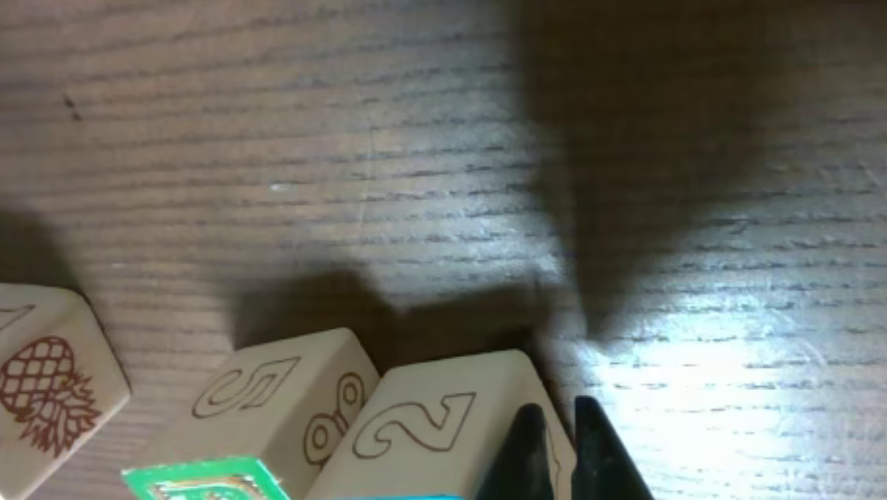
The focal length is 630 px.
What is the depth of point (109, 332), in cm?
13.0
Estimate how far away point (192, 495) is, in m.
0.096
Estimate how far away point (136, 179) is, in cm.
10.9
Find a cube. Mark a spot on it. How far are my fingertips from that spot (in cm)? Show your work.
Where the fingertips would meet: at (538, 456), depth ≈ 9.5 cm
Cube: at (28, 386), depth ≈ 11.5 cm
Ahead = object depth − fingertip depth = 11.5 − 9.5 = 2.0 cm
Right of the fingertips ≈ -9.5 cm
Down from the fingertips ≈ -0.5 cm
Straight-line distance = √(ahead² + right² + down²) = √(2.0² + (-9.5)² + (-0.5)²) = 9.7 cm
